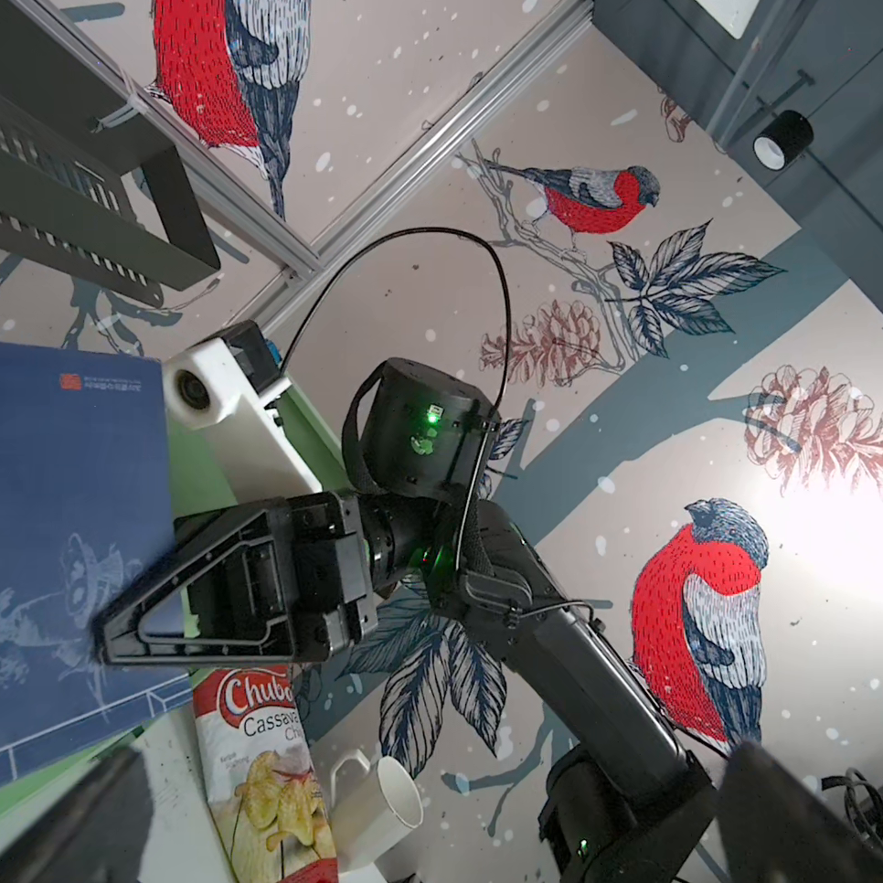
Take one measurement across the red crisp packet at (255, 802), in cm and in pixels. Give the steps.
Actual size ≈ 12.1 cm
Edges: (212, 815), (319, 785)
Size in pixels = sqrt((319 - 212)^2 + (815 - 785)^2) = 111 px
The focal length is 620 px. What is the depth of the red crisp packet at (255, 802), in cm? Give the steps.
Depth = focal length * actual size / size in pixels = 620 * 12.1 / 111 = 67.6 cm
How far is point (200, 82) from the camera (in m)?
0.572
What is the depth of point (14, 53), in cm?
38.7
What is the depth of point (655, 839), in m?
0.418
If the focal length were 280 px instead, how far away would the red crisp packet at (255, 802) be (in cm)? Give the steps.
Depth = focal length * actual size / size in pixels = 280 * 12.1 / 111 = 30.5 cm
